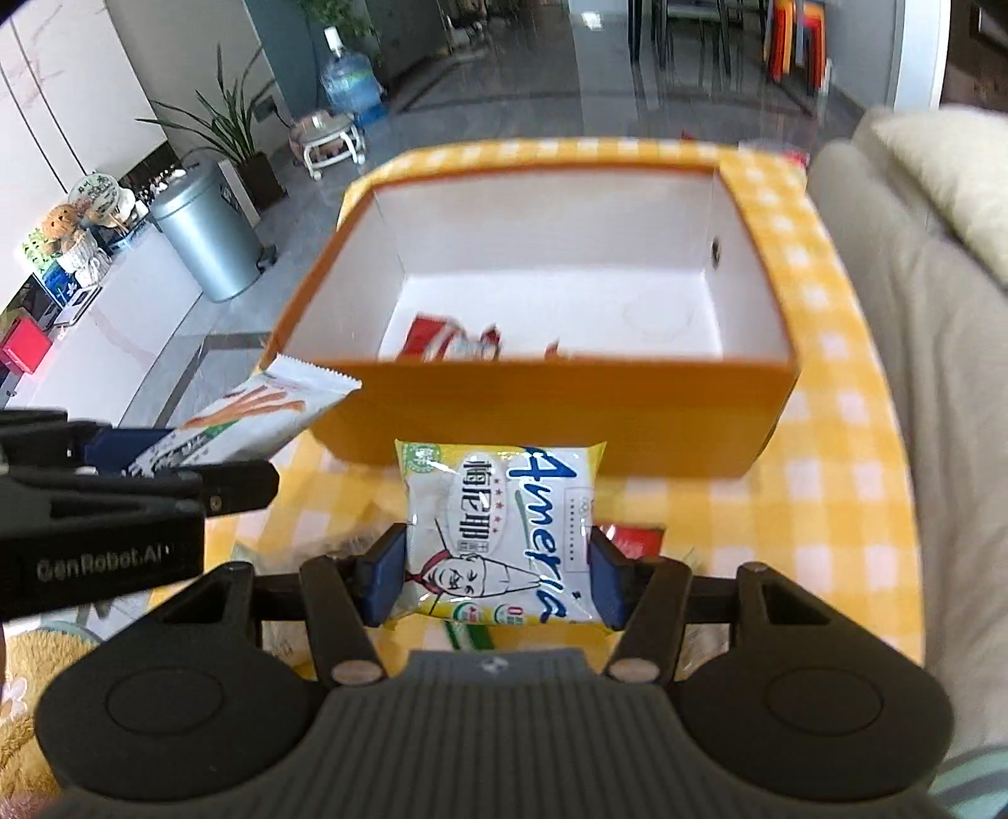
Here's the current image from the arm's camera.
pixel of the red packet:
637,542
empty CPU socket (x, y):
no empty CPU socket in this image
pixel of the yellow-and-white snack bag:
504,536
